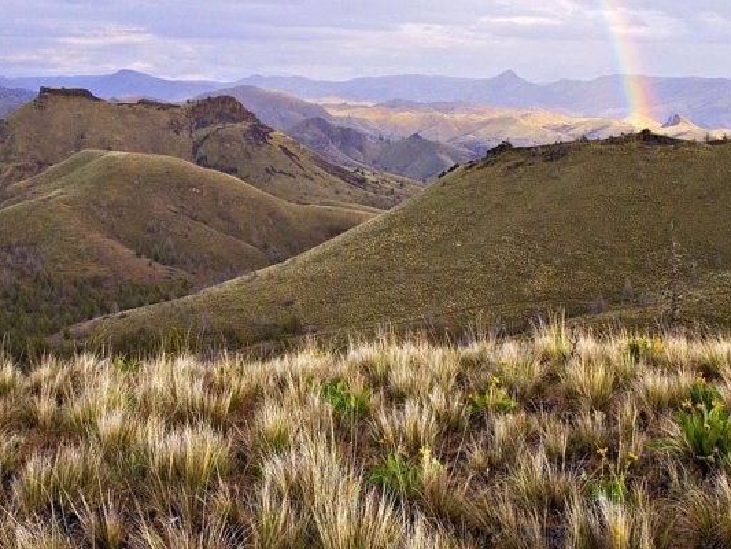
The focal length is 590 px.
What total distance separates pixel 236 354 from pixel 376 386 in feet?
9.67

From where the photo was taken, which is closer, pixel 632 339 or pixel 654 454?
pixel 654 454

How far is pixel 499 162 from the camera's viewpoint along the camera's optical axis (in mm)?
78385

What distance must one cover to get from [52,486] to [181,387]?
2.40 meters

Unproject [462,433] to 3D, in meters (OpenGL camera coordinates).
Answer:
(0.90, -1.46, -5.40)

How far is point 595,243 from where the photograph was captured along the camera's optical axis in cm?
5684

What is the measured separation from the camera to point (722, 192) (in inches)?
2347

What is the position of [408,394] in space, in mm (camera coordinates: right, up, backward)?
(474, -1343, -6556)

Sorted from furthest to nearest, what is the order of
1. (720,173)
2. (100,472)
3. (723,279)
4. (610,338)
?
(720,173), (723,279), (610,338), (100,472)

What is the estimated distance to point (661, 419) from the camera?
5.25 metres

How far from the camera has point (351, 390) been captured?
640 cm

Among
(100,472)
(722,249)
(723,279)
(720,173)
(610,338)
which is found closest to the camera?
(100,472)

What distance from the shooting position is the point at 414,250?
63.4 meters

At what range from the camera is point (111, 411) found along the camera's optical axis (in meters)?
5.60

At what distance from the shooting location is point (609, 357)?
25.5ft

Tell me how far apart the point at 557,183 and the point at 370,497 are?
70788mm

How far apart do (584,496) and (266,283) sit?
62948mm

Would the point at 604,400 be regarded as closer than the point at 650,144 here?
Yes

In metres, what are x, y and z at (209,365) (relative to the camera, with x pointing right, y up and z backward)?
(-2.30, -1.34, -8.57)

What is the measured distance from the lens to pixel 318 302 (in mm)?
57985

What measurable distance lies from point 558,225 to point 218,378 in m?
58.5

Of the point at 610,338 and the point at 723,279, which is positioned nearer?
the point at 610,338

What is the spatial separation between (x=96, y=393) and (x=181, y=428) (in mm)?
1414
